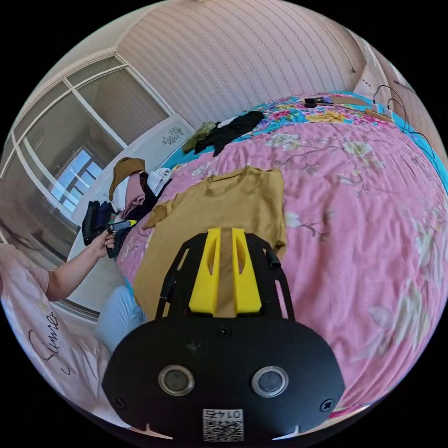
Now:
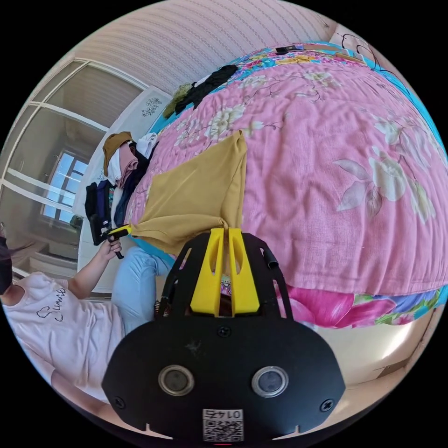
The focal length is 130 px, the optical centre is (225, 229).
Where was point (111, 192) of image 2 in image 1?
[112, 217]
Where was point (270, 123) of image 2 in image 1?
[308, 223]
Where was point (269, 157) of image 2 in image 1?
[301, 280]
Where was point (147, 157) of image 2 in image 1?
[155, 195]
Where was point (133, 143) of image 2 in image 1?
[145, 173]
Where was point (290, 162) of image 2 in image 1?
[324, 300]
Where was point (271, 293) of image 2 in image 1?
on the gripper
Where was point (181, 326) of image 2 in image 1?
on the gripper
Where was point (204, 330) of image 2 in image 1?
on the gripper
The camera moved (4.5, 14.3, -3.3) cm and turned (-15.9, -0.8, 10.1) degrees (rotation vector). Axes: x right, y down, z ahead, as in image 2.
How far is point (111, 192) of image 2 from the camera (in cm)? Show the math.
In image 1: (112, 217)
Lens distortion: too large to triangulate
Depth ≈ 74.6 cm
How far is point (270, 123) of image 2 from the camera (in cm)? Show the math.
In image 1: (308, 223)
Lens distortion: too large to triangulate
Depth ≈ 23.2 cm
